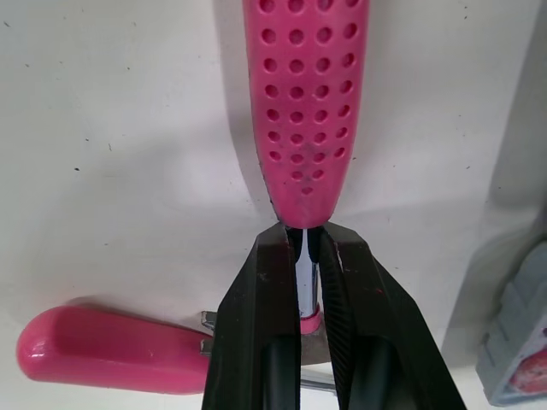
Question: In this picture, how far from the camera is the pink-handled screwdriver at <103, 350> (mm)? Leave out the unit.
Answer: 107

Question: Quick one: depth of the hammer at <307, 102> (mm)? Leave out the unit.
Answer: 65

Question: Which is farther from the spot the photo was taken from, the point at <190, 354> or the point at <49, 219>?
Answer: point at <190, 354>

